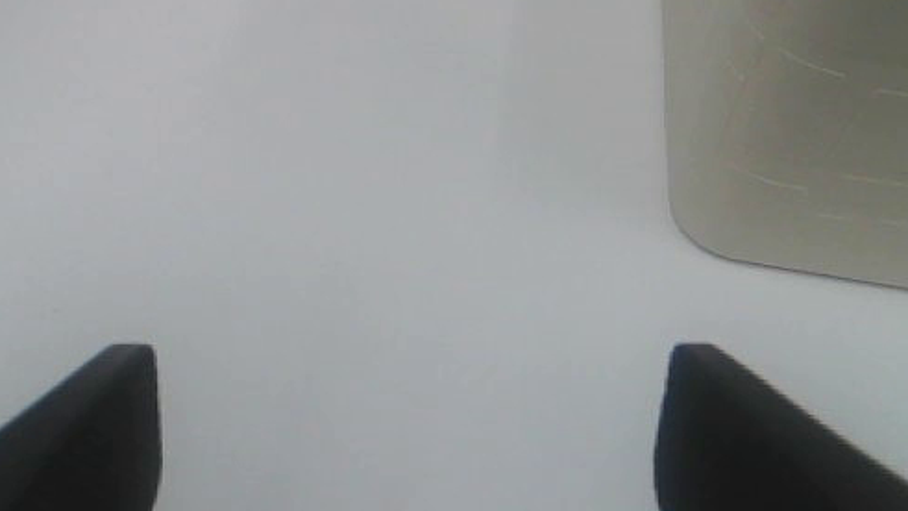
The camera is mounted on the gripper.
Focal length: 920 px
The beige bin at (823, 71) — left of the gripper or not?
No.
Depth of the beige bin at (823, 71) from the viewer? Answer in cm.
34.0cm.
